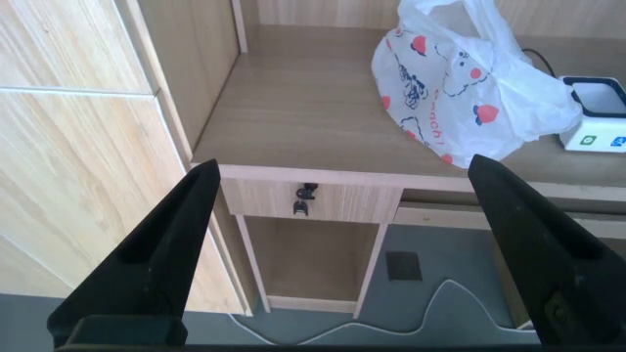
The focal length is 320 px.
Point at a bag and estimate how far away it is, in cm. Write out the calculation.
Pixel: (469, 83)
Endpoints: (409, 132), (515, 39)
Apparent size = √((515 - 409)² + (132 - 39)²) = 141 px
True size ≈ 16.7 cm
Depth = focal length · true size / apparent size = 320 · 16.7 / 141 = 37.9 cm
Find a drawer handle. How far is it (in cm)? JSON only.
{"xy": [305, 196], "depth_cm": 49.1}
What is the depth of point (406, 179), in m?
0.451
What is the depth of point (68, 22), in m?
0.316
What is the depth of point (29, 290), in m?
0.881
